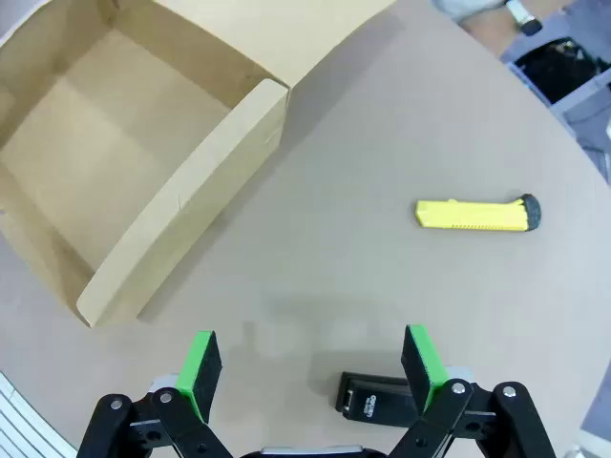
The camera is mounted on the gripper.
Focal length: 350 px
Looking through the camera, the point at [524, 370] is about 28.1 cm away.
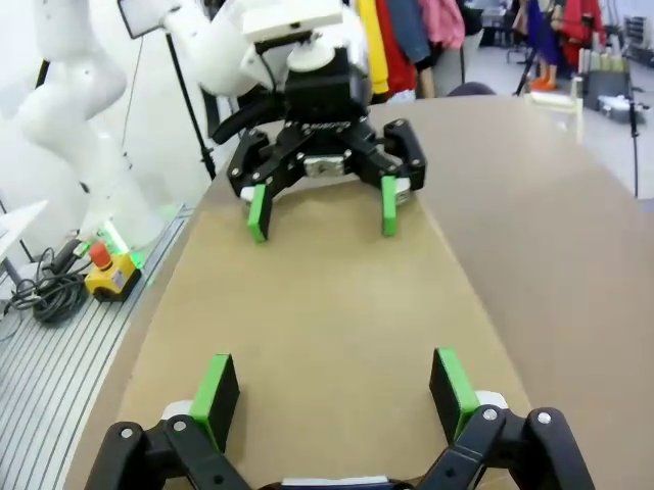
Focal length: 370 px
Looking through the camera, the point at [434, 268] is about 21.1 cm away.
